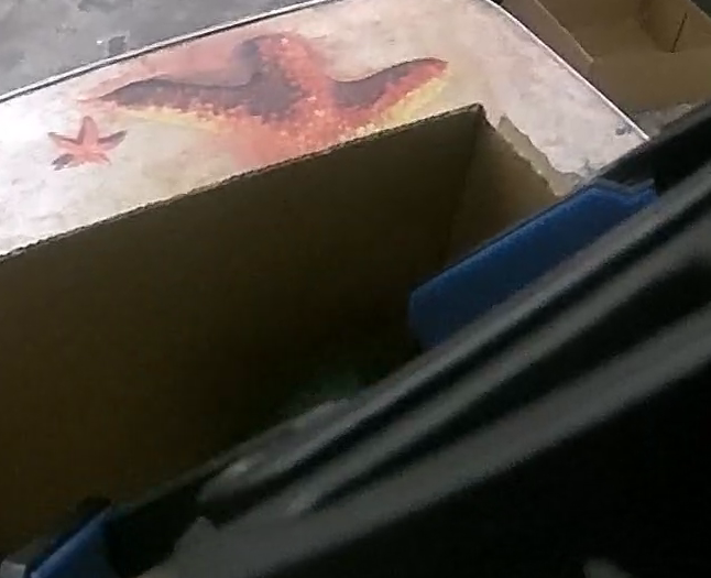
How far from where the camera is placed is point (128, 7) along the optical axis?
1.23 m

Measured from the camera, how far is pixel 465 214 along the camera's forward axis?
0.20 metres

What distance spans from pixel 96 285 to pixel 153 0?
121.4 centimetres

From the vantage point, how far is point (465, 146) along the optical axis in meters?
0.19

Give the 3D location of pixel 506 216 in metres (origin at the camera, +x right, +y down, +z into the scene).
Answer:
(0.037, -0.018, 0.194)

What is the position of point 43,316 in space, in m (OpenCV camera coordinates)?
(-0.062, 0.005, 0.154)

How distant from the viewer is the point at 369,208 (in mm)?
183

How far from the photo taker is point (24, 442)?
174 mm

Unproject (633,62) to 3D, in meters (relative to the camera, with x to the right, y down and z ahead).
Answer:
(0.391, -0.318, 1.066)

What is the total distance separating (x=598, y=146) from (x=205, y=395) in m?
0.22

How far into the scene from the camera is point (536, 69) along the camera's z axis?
37.1 cm

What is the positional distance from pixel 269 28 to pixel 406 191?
0.22m

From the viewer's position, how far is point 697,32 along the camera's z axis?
45.33 inches

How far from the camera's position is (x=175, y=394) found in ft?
0.62

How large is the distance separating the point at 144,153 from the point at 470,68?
155mm

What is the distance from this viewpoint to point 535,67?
371mm
